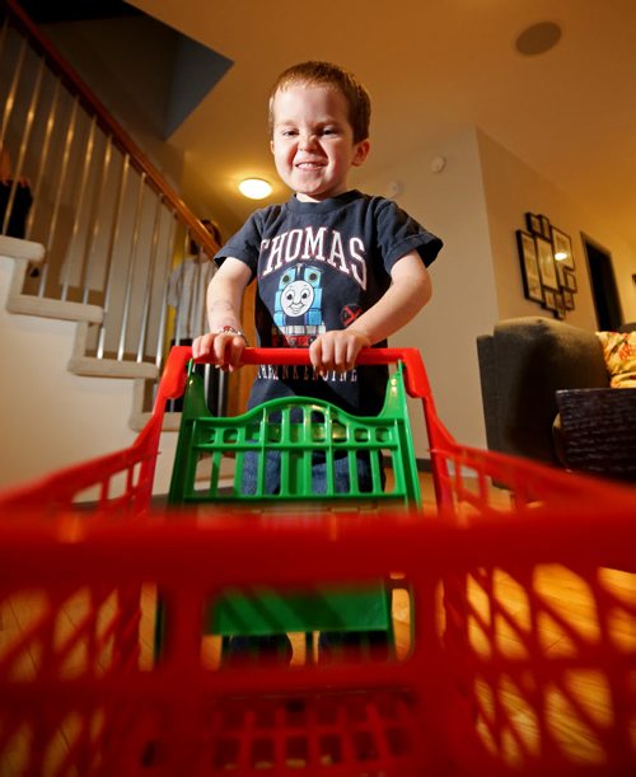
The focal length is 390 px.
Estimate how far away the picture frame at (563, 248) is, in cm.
304.1
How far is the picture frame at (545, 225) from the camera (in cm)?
285.9
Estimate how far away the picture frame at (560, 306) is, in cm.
285.6
